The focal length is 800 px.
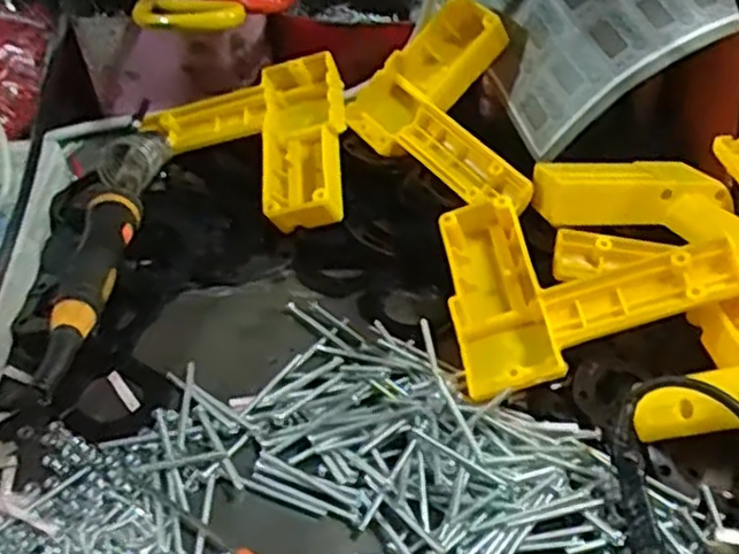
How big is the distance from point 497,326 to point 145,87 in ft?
1.079

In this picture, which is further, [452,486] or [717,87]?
[717,87]

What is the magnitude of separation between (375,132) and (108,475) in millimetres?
277

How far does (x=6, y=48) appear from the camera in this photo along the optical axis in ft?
2.046

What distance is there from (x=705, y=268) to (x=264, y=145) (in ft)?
0.918

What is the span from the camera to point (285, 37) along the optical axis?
0.592 meters

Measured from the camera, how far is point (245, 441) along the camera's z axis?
40.3cm

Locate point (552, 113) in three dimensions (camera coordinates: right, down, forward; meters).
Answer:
(0.115, -0.103, 0.499)

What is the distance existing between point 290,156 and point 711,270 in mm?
273

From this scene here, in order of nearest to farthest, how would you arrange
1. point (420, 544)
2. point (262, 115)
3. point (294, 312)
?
point (420, 544) < point (294, 312) < point (262, 115)

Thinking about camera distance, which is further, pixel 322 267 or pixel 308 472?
pixel 322 267

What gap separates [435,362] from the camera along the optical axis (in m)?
0.416

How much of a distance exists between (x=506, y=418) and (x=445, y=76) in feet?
0.797

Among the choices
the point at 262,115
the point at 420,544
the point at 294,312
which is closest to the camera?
the point at 420,544

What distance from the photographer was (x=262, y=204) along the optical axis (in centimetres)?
49.4

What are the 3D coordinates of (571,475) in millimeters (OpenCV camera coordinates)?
(96, 94, 374)

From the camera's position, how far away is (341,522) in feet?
1.222

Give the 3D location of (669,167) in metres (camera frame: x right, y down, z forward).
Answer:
(0.184, -0.068, 0.482)

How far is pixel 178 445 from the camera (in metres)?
0.402

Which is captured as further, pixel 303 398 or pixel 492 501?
pixel 303 398

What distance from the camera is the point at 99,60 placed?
600 mm

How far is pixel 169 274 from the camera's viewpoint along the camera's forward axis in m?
0.491

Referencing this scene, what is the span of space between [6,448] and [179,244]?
159 mm
